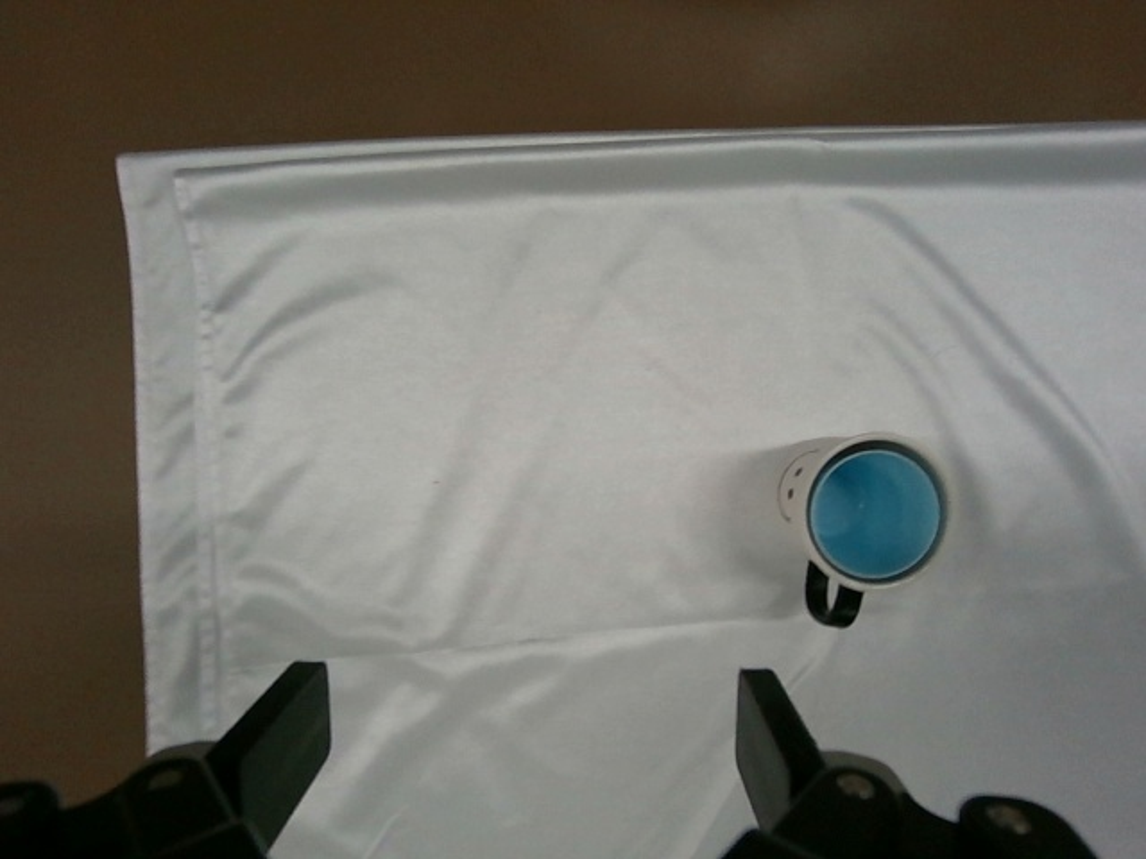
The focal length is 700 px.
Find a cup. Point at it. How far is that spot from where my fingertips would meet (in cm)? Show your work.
Where the fingertips would meet: at (535, 699), depth ~ 16.4 cm
Cup: at (862, 496), depth ~ 48.2 cm
Forward = object depth - fingertip depth = 48.2 - 16.4 = 31.8 cm
Right of the fingertips ~ 20.8 cm
Down from the fingertips ~ -2.1 cm
Distance = sqrt(forward**2 + right**2 + down**2) = sqrt(31.8**2 + 20.8**2 + (-2.1)**2) = 38.1 cm
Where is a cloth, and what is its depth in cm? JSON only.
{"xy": [475, 394], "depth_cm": 49.6}
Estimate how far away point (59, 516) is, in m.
0.50
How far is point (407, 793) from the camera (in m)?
0.50
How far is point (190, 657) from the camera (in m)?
0.50
